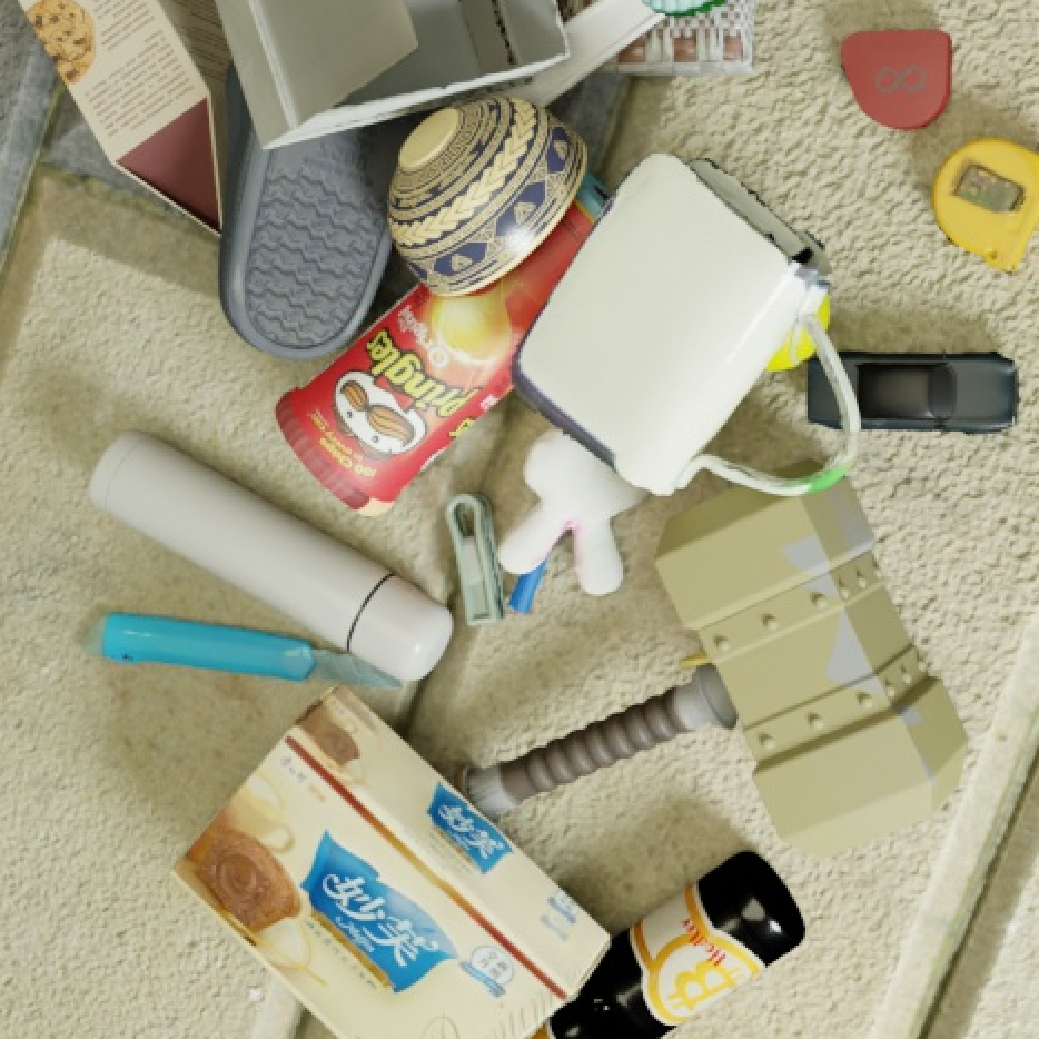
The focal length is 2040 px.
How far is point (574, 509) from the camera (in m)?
1.10
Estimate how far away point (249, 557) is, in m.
1.14
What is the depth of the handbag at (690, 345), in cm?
102.5
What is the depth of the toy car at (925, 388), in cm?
108.5
